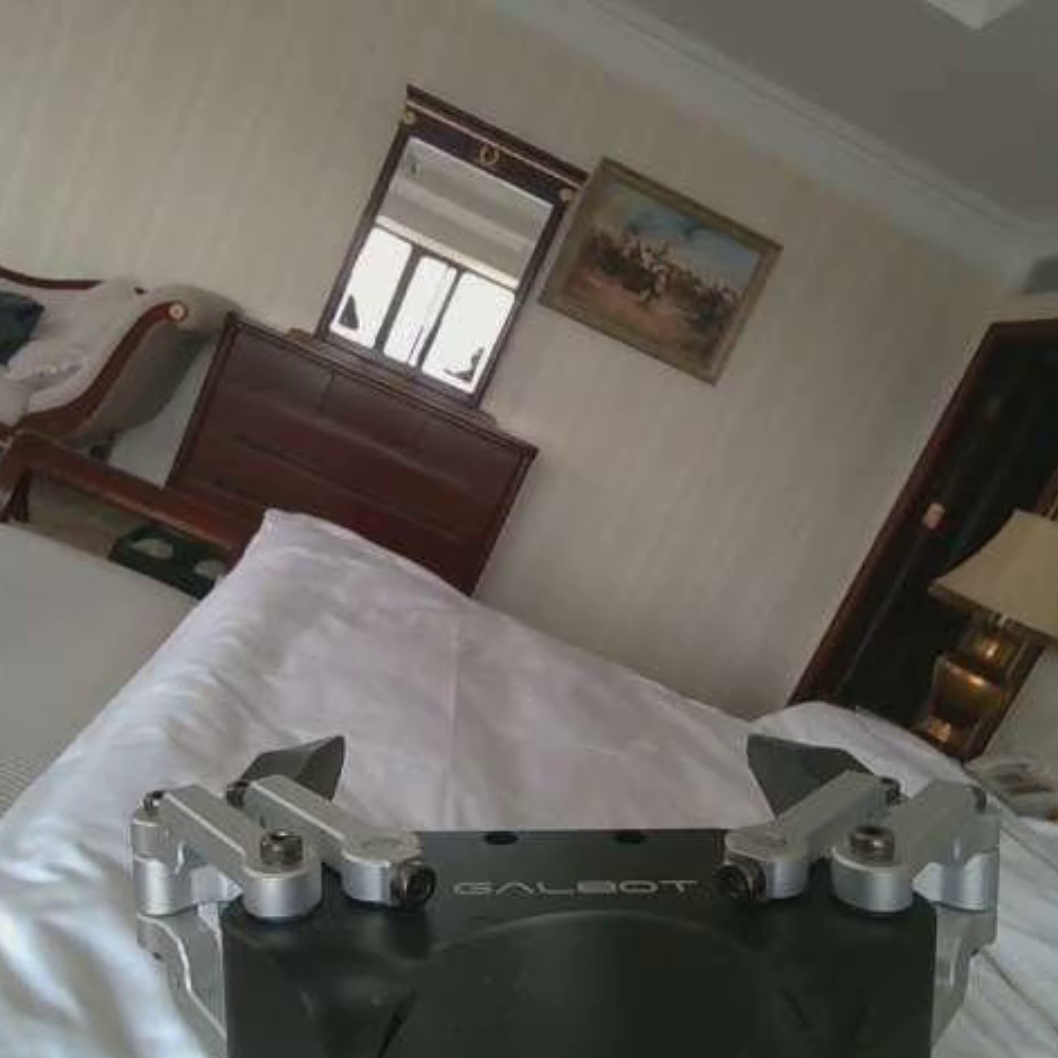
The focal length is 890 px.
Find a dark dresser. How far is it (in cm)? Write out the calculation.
Location: (304, 427)
Endpoints: (200, 399), (508, 512)
Apparent size = √((508 − 200)² + (512 − 399)²) = 328 px
Real size ≈ 113.6 cm
Distance = focal length × real size / apparent size = 890 × 113.6 / 328 = 308.2 cm
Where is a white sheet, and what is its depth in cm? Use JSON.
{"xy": [479, 724], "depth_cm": 109.7}
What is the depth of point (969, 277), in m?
3.62
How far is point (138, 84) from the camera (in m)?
3.24
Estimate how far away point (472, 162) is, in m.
3.33
